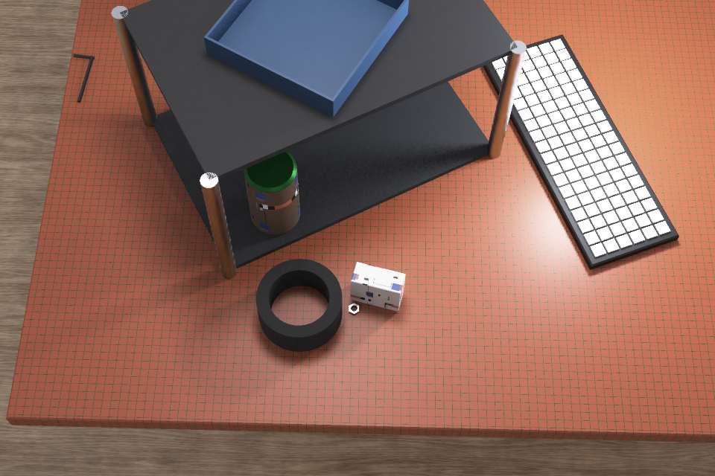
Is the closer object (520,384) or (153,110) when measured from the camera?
(520,384)

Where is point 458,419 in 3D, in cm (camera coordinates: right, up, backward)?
(12.4, -22.4, -131.8)

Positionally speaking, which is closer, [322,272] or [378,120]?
[322,272]

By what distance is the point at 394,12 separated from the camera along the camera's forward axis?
130.5 cm

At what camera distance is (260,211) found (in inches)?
53.91

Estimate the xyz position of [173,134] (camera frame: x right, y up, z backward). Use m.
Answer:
(-0.257, 0.144, -1.495)

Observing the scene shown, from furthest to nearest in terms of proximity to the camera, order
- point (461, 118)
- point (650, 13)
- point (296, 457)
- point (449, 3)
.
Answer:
point (296, 457) > point (650, 13) > point (461, 118) > point (449, 3)

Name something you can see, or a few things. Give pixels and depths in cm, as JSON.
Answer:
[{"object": "hex key", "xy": [87, 73], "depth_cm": 154.6}]

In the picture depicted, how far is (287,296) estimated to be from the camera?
1.392 meters

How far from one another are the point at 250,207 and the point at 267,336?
0.552ft

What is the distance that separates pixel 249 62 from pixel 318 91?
86 mm

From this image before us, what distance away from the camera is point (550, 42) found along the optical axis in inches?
61.78

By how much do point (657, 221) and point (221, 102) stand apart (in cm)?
60.3

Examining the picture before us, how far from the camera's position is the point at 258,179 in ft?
4.336

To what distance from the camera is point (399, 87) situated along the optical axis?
125.7 centimetres

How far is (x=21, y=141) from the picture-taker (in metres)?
2.322

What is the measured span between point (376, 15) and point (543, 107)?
0.333m

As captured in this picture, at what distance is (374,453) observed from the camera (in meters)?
2.013
